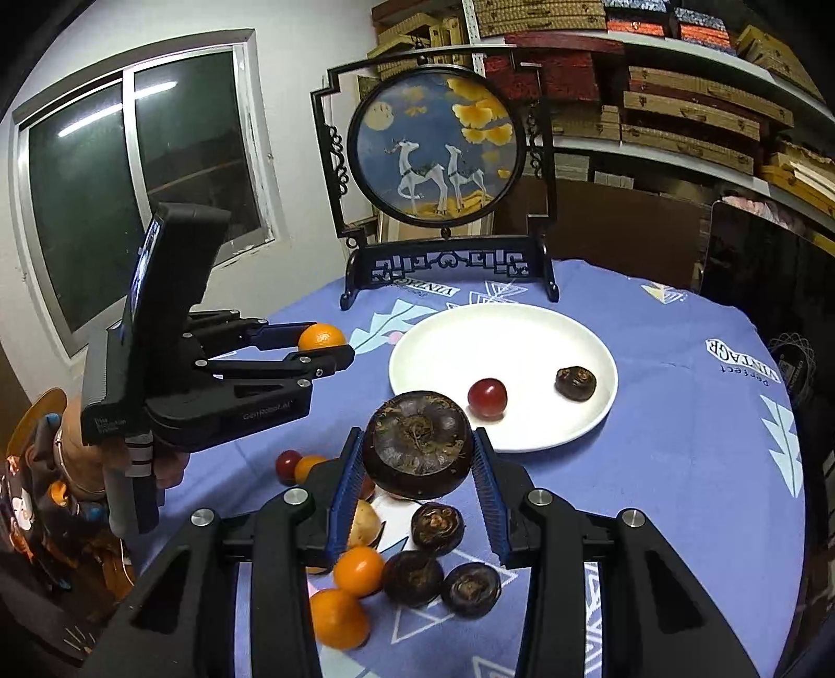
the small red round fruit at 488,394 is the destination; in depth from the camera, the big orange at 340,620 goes farther
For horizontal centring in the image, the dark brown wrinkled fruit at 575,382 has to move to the left.
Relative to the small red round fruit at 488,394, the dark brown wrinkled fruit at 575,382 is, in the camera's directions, 9.7 cm right, 0.8 cm up and 1.2 cm forward.
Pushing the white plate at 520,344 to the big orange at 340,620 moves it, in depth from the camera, closer
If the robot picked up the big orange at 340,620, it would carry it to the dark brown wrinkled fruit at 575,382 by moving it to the right in the frame.
